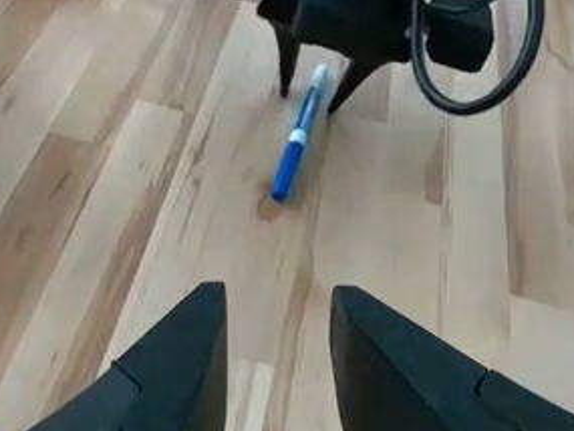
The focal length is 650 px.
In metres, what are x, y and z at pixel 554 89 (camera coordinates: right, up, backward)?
(0.218, 0.104, -0.554)

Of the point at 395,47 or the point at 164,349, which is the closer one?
the point at 164,349

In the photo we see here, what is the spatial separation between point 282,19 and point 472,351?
23.5cm

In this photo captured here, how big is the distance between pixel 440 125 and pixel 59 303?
0.303 meters

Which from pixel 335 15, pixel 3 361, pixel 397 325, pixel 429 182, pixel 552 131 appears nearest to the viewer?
pixel 397 325

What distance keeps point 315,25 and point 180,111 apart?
126 mm

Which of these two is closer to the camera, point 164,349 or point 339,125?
point 164,349

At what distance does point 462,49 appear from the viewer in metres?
0.417

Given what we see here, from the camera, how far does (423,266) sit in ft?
1.362

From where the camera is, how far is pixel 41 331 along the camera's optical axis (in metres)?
0.334

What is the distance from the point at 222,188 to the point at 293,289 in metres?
0.082

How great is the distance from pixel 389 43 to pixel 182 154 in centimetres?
15.0

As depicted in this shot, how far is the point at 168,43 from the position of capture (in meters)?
0.489

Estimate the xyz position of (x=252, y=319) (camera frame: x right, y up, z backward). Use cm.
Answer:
(-2.0, -5.8, -36.7)

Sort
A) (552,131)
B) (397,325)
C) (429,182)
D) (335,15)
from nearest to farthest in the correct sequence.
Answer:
1. (397,325)
2. (335,15)
3. (429,182)
4. (552,131)

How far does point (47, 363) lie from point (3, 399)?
27mm

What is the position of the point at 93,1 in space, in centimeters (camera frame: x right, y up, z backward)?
(-15.4, 17.0, -50.2)

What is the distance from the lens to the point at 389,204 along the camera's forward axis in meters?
0.440

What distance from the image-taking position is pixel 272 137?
454 mm

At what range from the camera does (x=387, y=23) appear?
366 mm

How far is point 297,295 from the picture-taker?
0.383 metres

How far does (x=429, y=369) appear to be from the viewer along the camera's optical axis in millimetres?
77

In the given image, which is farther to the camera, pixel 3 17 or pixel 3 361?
pixel 3 17
